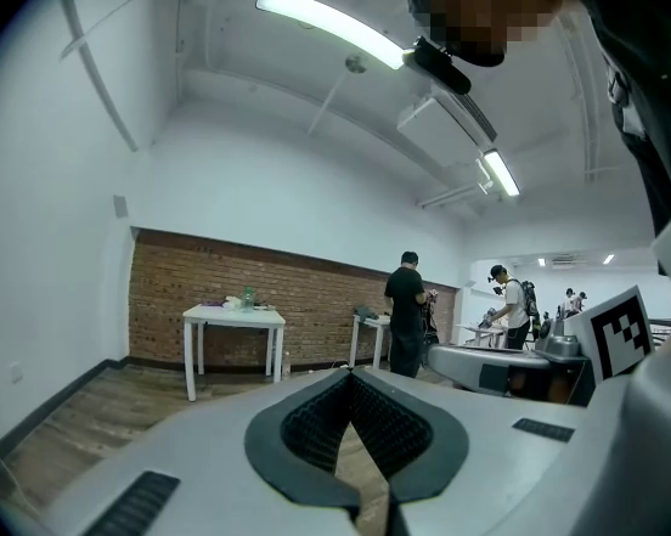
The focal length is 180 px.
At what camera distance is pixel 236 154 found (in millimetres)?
1778

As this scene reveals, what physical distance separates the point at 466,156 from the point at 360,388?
8.710 feet

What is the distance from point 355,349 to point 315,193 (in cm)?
214.8

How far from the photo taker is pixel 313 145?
2201 mm

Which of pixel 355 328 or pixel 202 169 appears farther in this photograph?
pixel 355 328

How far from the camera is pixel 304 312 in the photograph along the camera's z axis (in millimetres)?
2208

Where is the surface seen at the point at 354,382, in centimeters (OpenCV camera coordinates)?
(1.0, 6.6, 9.4)

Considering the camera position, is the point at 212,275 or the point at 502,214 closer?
the point at 212,275

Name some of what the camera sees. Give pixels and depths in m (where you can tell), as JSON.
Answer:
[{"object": "white table", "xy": [233, 321], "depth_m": 1.324}, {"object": "brick wall", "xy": [167, 286]}]

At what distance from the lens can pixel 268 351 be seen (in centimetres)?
194.0

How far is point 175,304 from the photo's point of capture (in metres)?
1.573

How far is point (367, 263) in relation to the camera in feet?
8.210

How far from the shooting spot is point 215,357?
170.9 cm

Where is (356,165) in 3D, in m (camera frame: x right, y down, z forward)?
(0.297, -1.500, 2.498)

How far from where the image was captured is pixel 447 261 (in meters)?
3.462

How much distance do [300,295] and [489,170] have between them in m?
3.262

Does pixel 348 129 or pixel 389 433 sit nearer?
pixel 389 433

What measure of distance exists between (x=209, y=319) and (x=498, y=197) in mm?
4344
